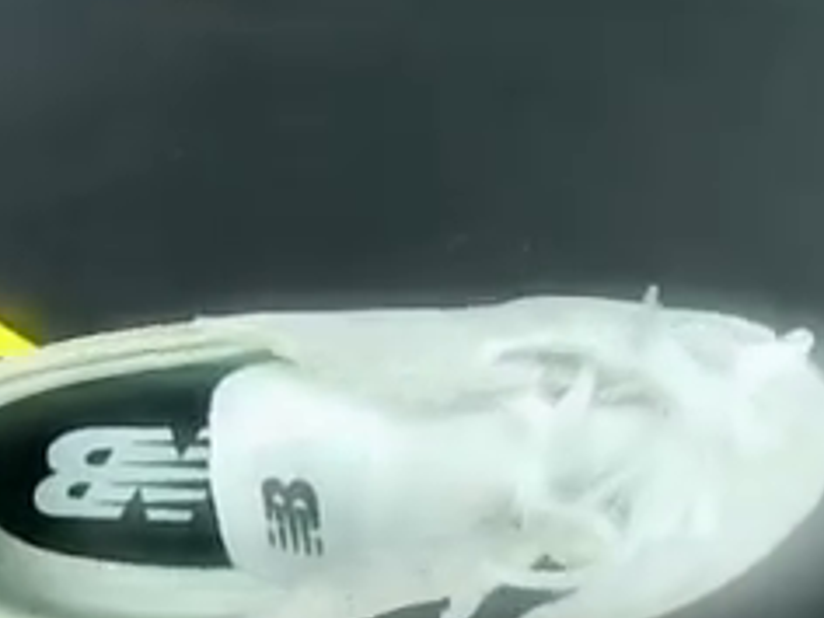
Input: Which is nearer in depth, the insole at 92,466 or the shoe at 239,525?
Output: the shoe
